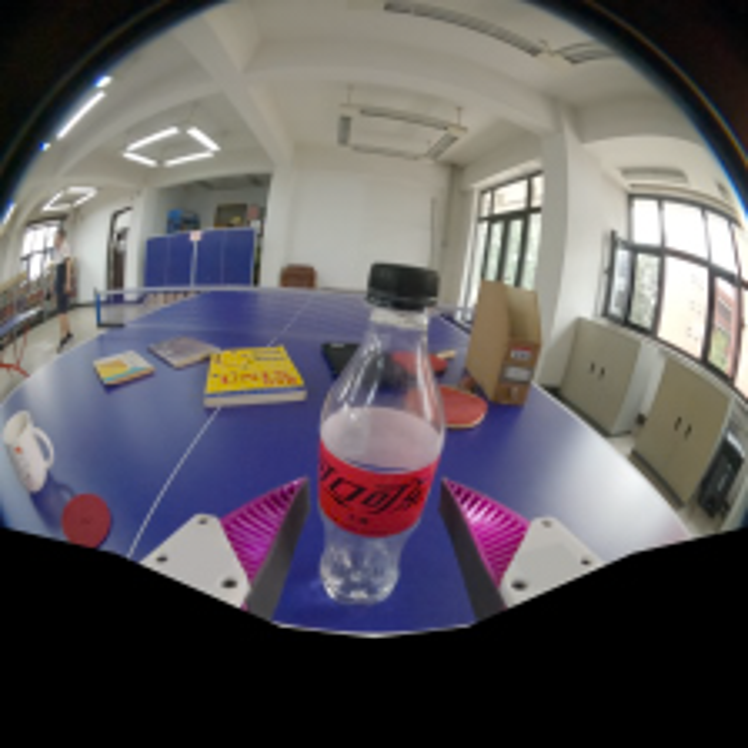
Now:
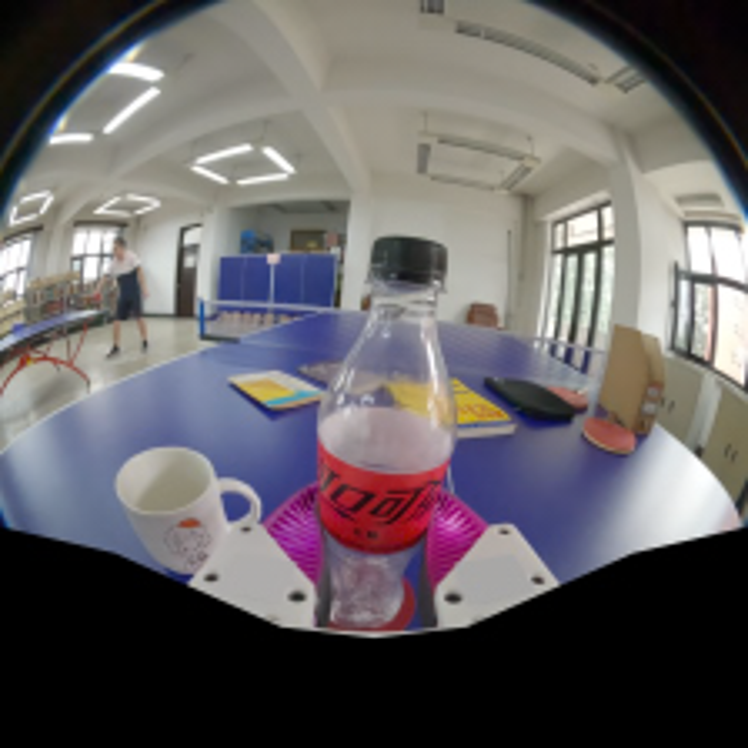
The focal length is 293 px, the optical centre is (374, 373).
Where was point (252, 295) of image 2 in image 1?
[175, 276]
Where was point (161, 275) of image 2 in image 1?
[94, 263]
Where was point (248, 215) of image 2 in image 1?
[175, 194]
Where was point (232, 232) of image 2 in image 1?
[159, 212]
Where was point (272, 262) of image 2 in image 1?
[195, 240]
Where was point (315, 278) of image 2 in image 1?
[235, 253]
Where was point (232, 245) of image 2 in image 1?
[158, 226]
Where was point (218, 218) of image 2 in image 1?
[147, 200]
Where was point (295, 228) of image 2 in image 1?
[221, 204]
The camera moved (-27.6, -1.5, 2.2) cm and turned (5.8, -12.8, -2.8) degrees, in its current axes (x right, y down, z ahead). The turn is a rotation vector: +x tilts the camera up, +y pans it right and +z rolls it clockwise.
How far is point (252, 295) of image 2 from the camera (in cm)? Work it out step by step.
Same point in image 1: (175, 276)
Lens distortion: too large to triangulate
Estimated depth ≈ 624.7 cm
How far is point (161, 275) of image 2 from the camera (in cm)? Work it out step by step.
Same point in image 1: (94, 263)
Lens distortion: too large to triangulate
Estimated depth ≈ 655.0 cm
